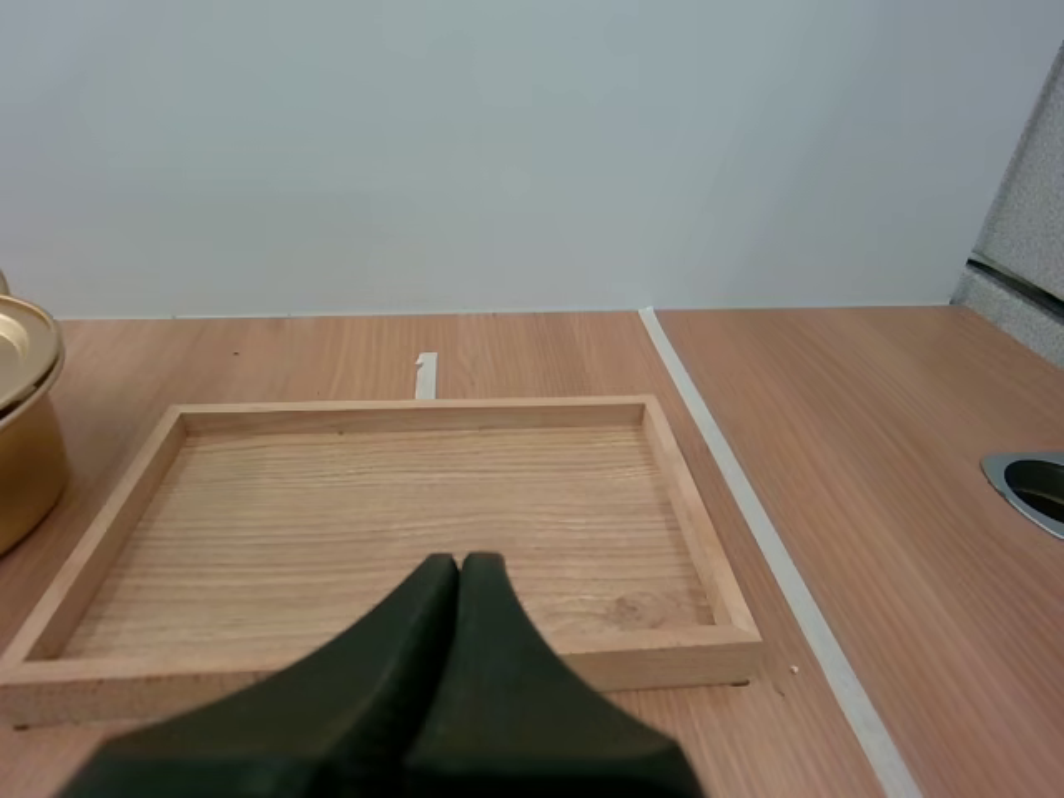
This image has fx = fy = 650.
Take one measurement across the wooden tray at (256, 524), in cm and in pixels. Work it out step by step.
Physical size ~ 26.0 cm
Edge pixels: (62, 567), (714, 529)
Apparent size = sqrt((714 - 62)**2 + (567 - 529)**2) = 653 px
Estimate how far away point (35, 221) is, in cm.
41.5
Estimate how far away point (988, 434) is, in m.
0.373
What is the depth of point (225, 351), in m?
0.428
